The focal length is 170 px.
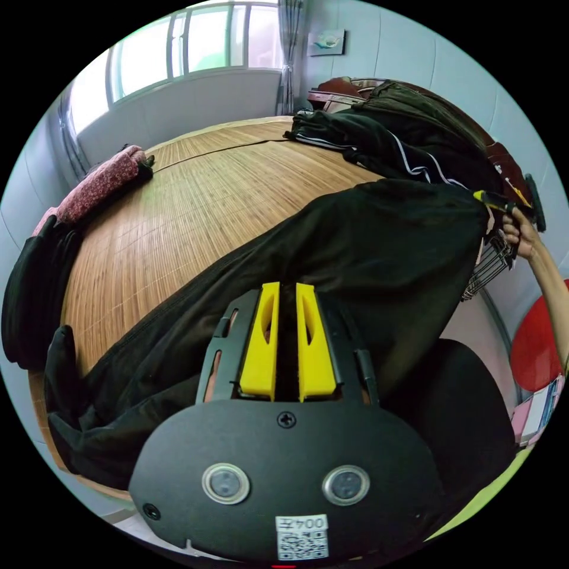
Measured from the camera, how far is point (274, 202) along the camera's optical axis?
0.29 m

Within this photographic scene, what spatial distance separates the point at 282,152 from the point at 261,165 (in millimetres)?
142

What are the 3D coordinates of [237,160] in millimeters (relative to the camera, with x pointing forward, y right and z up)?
(409, -149, 398)

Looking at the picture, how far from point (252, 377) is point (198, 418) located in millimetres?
28

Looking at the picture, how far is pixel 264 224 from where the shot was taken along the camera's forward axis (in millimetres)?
257

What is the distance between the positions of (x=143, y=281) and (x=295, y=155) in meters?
0.55

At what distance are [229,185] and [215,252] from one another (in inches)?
8.27

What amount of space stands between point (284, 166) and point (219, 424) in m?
0.52

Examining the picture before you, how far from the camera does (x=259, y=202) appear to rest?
289mm

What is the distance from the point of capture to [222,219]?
26.3cm

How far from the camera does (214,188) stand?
1.045 feet

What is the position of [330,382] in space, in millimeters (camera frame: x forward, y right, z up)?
(63, 19, -39)

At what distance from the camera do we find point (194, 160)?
0.43m

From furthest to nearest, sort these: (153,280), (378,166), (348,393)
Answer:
(378,166)
(153,280)
(348,393)

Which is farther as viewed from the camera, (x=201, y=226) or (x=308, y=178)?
(x=308, y=178)

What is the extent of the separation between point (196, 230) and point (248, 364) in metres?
0.26

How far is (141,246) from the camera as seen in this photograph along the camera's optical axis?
23.4cm

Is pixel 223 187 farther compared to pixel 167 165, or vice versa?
pixel 167 165

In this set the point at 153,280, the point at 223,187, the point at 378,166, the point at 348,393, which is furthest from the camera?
the point at 378,166

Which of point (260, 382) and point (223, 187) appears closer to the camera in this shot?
point (260, 382)

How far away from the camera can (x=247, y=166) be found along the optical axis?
0.38 m

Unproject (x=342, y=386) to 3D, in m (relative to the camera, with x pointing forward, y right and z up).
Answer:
(0.061, 0.023, -0.040)

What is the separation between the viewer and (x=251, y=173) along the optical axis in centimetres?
35.5
